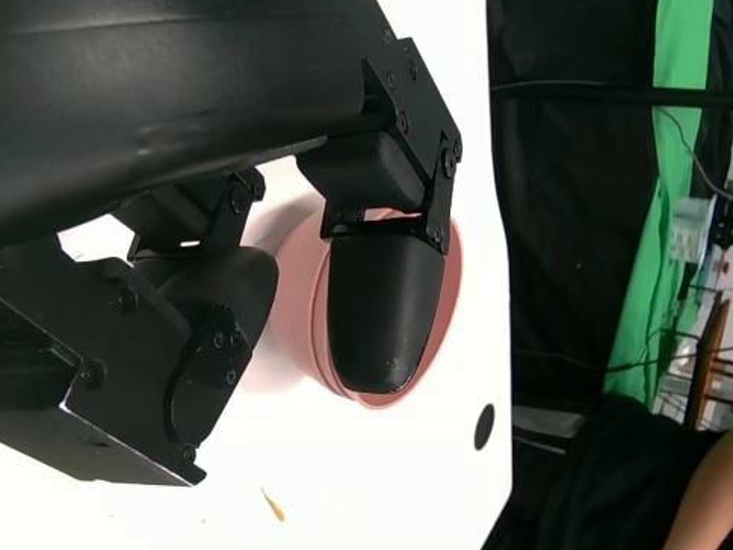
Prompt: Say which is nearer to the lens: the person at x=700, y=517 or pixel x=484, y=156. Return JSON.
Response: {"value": "pixel x=484, y=156"}

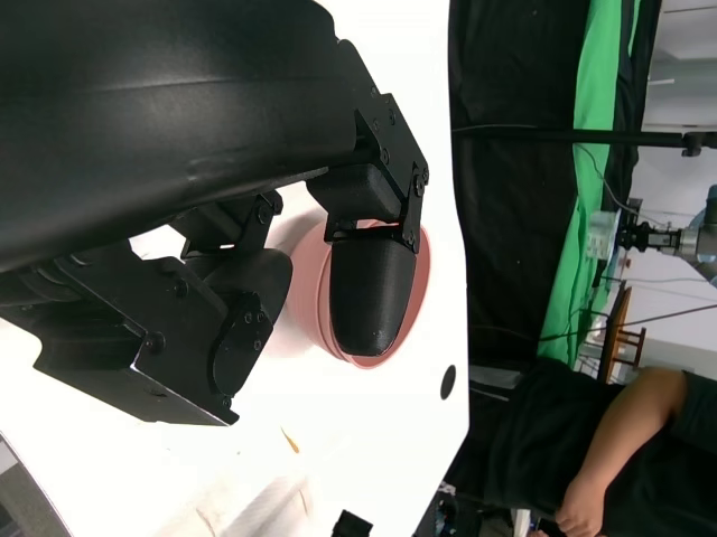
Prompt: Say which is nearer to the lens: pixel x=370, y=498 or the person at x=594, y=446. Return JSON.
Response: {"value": "pixel x=370, y=498"}

